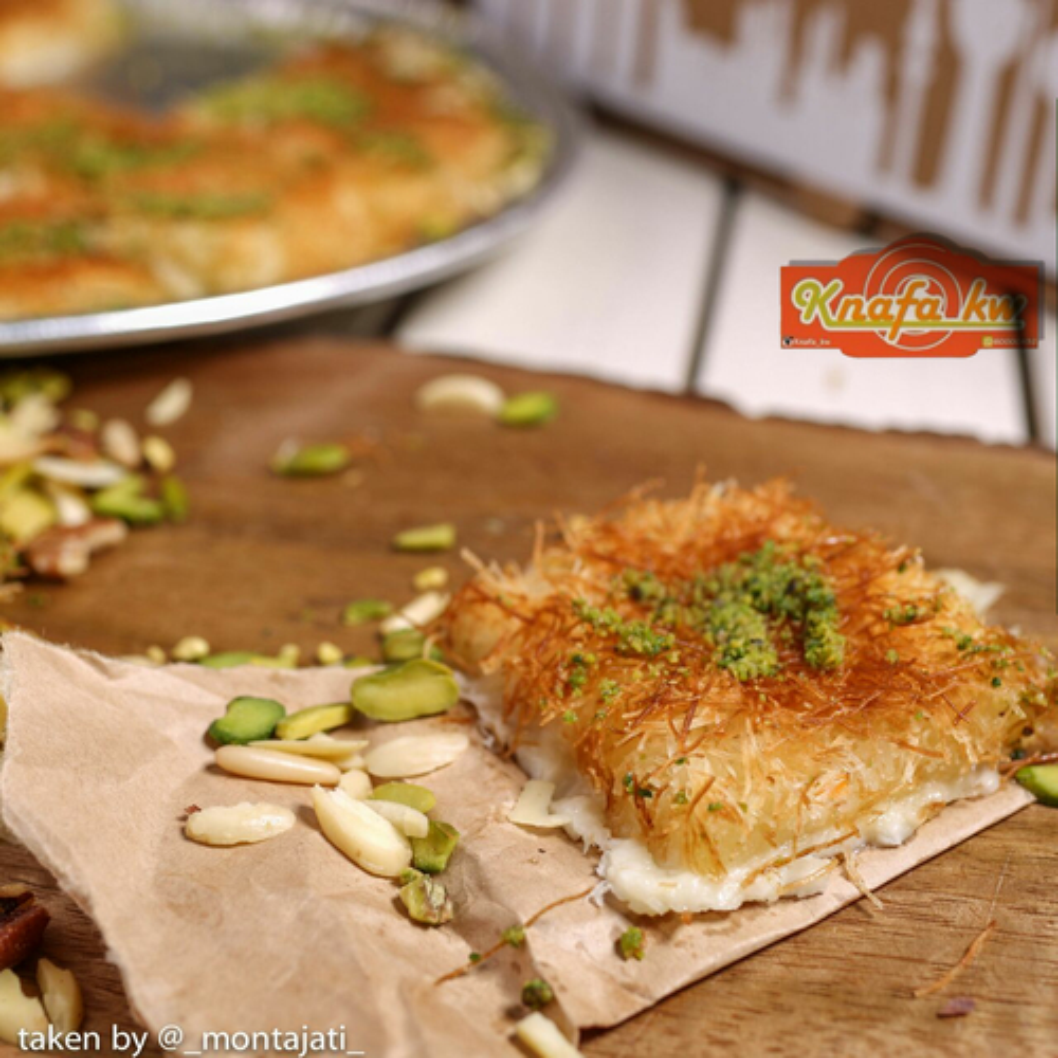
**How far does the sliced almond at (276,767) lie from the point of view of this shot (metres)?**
The depth is 0.302 metres.

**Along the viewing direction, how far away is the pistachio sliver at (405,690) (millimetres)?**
318 millimetres, roughly.

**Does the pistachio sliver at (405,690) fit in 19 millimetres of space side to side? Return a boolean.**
True

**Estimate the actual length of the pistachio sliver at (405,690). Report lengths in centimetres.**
It comes to about 1.6 centimetres.

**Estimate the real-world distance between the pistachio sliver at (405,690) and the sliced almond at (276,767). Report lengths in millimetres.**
My estimate is 26 millimetres.

